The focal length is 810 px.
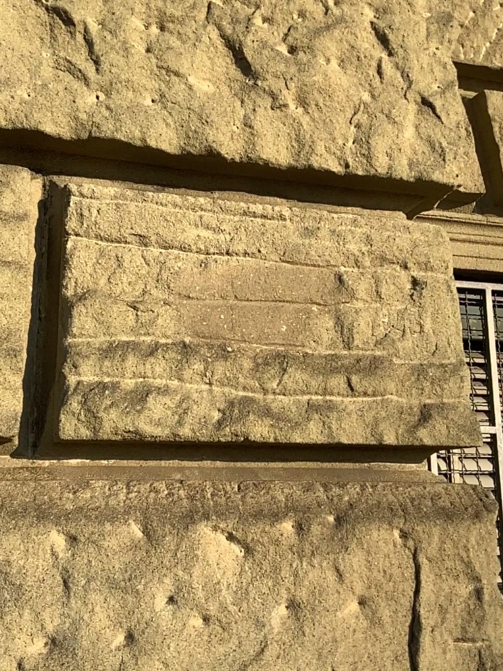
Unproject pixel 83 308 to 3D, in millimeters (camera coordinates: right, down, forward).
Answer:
(-272, -44, 1301)

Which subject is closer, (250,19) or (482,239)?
(250,19)

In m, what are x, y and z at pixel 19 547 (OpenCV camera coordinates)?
(-0.34, 0.31, 1.17)

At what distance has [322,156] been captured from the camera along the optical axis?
1.50m

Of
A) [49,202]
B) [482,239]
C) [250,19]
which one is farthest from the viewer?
[482,239]

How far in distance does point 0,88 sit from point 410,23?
83 cm

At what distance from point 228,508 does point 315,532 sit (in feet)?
0.49

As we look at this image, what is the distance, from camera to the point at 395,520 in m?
1.36

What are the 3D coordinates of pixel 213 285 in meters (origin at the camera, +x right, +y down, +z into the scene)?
(-0.07, -0.09, 1.39)

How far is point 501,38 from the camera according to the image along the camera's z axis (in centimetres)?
215

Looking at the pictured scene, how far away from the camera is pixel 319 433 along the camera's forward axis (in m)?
1.37

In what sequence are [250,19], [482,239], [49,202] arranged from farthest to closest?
[482,239]
[250,19]
[49,202]

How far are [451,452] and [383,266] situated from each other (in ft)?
1.25

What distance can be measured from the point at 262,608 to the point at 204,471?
236 mm

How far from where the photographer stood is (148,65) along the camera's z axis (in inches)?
55.6

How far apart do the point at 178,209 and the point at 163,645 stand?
71 cm

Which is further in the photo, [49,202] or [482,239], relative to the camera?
[482,239]

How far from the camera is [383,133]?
1546 mm

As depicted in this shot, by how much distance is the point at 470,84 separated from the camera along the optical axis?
211cm

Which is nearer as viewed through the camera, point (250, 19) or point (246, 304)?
point (246, 304)

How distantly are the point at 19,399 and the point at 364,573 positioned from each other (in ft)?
2.06

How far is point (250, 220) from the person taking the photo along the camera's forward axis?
4.76ft

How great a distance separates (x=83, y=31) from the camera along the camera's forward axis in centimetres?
139
